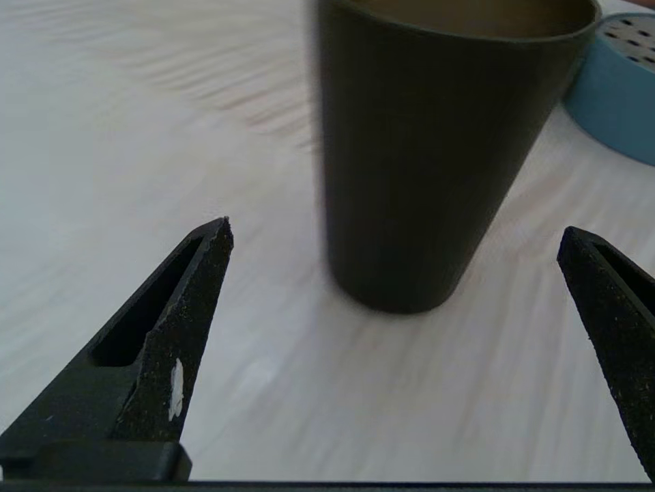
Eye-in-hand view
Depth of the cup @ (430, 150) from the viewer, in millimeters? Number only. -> 134
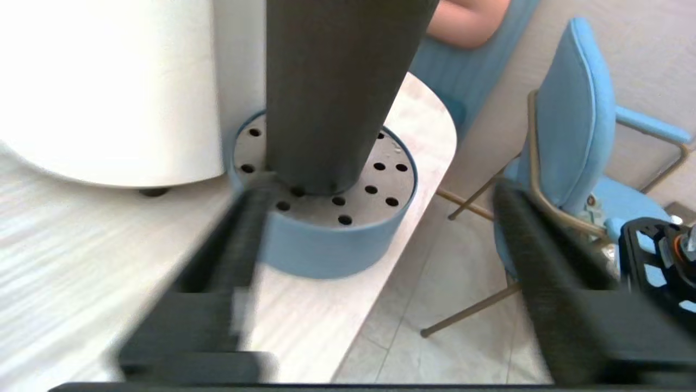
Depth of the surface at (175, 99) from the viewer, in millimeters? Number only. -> 209
